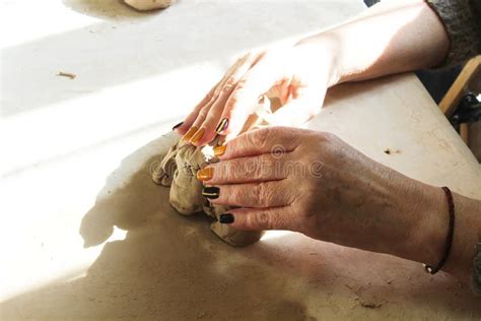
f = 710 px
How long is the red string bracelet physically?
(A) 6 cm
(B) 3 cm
A

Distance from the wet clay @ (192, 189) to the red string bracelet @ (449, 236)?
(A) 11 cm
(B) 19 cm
B

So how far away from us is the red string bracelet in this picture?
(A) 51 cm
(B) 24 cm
A

